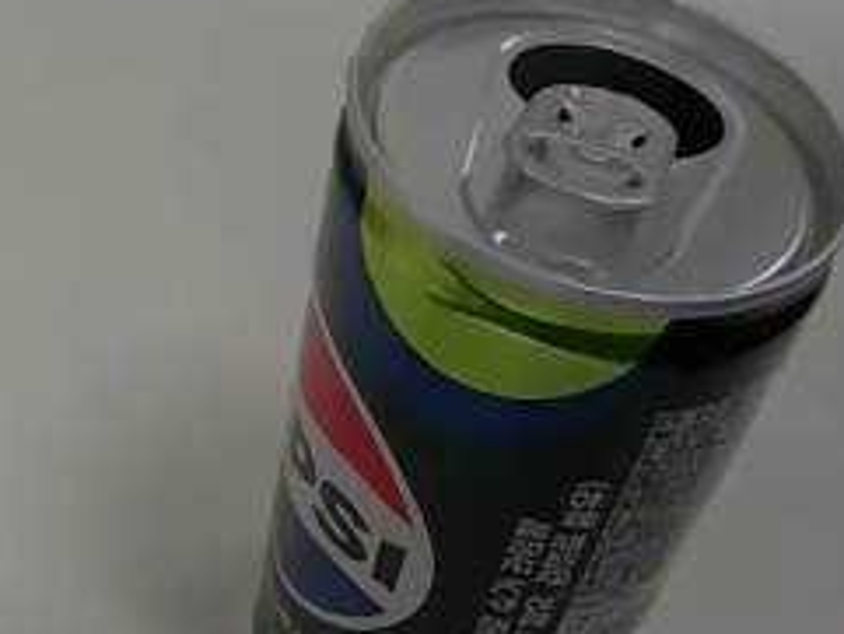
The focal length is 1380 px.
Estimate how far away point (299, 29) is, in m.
0.319
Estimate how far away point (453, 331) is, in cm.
12.9
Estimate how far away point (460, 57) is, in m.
0.144
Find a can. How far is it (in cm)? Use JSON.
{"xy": [544, 285], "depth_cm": 12.2}
